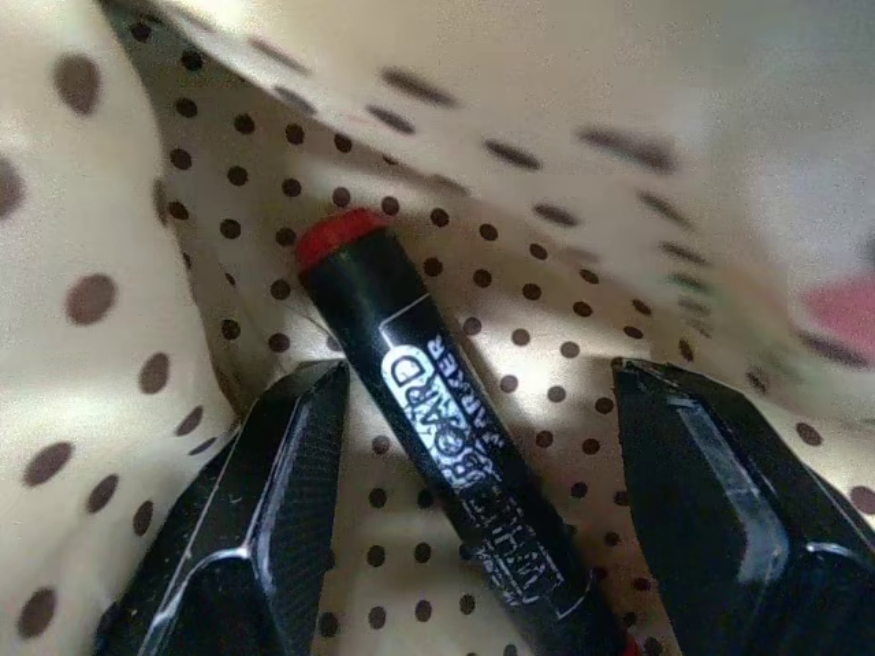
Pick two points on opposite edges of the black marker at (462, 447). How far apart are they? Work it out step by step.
Actual span ≈ 1.6 cm
Edge pixels: (421, 472), (501, 424)
Apparent span = √((501 − 421)² + (472 − 424)²) = 93 px
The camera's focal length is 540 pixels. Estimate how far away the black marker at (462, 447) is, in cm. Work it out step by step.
Depth = focal length × actual span ÷ apparent span = 540 × 1.6 ÷ 93 = 9.3 cm
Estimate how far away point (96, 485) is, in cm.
6.1
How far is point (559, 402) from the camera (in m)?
0.110
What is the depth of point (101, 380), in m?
0.061
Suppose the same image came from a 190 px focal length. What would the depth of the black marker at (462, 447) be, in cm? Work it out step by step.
Depth = focal length × actual span ÷ apparent span = 190 × 1.6 ÷ 93 = 3.3 cm
